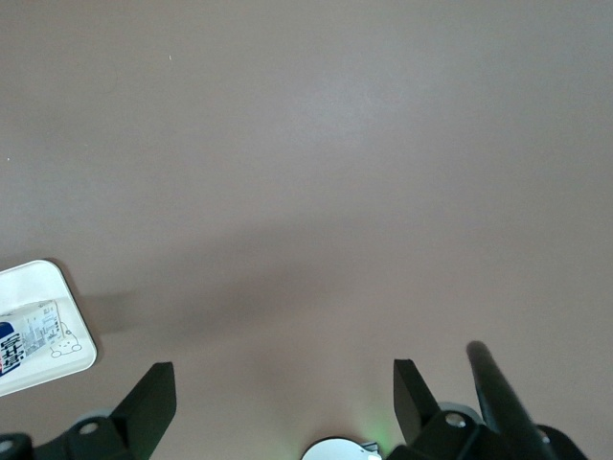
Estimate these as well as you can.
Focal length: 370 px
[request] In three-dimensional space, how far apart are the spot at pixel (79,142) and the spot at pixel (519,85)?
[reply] ~75.2 cm.
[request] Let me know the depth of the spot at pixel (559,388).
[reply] ~72.5 cm.
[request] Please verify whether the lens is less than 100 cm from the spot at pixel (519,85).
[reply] Yep.
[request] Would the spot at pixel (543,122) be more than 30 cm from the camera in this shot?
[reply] Yep.
